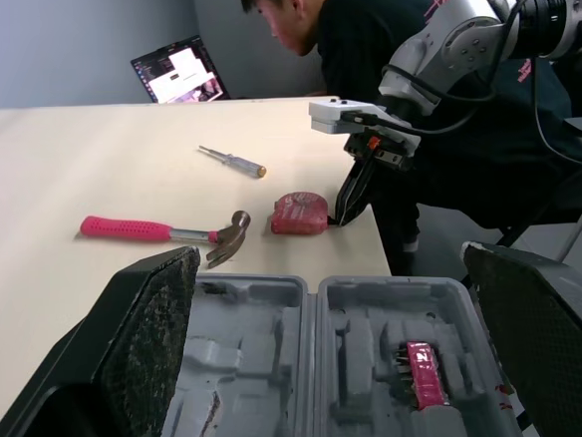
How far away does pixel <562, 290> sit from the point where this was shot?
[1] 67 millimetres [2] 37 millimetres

1

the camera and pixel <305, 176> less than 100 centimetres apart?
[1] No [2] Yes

2

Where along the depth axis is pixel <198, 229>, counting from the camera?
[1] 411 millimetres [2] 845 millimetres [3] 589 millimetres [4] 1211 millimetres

1

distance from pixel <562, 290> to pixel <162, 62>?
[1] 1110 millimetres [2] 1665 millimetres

1

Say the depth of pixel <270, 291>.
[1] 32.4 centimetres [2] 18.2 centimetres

1

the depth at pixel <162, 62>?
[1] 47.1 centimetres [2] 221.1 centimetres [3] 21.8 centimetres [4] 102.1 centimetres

4

